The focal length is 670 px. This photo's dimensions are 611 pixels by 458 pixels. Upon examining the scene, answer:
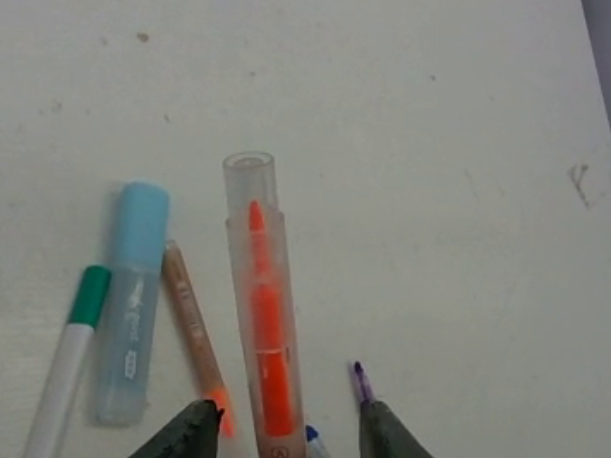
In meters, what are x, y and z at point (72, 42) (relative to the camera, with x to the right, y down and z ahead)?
(-0.119, -0.095, 0.358)

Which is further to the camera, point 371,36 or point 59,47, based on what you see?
point 371,36

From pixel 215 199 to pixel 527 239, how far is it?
0.303m

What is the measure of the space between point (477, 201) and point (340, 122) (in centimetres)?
14.4

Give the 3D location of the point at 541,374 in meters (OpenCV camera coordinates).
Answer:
(0.191, 0.118, 0.525)

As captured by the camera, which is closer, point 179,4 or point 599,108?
point 179,4

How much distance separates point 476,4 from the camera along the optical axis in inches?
24.20

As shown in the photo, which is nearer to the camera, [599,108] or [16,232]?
[16,232]

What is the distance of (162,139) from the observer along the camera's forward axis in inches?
14.70

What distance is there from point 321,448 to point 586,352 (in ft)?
1.036

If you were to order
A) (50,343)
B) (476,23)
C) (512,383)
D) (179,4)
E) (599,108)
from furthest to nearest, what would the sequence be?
(599,108)
(476,23)
(512,383)
(179,4)
(50,343)

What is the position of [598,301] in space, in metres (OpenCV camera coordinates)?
(0.274, 0.067, 0.612)

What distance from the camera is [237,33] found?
1.407 ft

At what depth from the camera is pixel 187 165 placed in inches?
14.92

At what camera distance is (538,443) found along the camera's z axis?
499 mm

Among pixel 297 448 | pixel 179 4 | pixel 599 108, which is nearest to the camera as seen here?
pixel 297 448

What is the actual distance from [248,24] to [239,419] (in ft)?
0.800

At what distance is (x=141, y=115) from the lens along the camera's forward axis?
0.369 meters

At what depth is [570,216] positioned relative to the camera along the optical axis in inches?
24.38

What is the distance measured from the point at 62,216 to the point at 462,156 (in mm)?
325

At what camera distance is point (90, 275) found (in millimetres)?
319

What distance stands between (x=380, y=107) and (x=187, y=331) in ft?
0.774

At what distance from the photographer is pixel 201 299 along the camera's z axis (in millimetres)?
359
